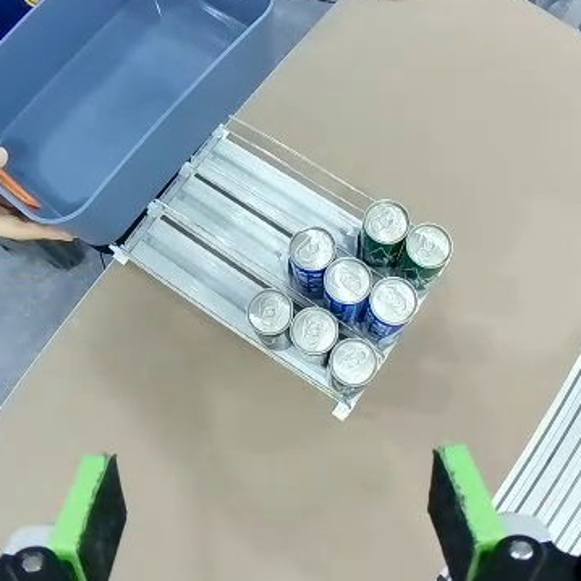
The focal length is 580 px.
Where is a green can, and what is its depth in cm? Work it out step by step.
Pixel: (428, 243)
Endpoints: (407, 240), (442, 268)
Size in the image = sqrt((442 - 407)**2 + (268 - 240)**2) = 45 px
Real size ~ 4.9 cm
Depth = focal length * real size / size in the image = 580 * 4.9 / 45 = 63.2 cm
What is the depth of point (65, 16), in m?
0.527
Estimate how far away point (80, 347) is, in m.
0.760
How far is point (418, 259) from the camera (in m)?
0.612
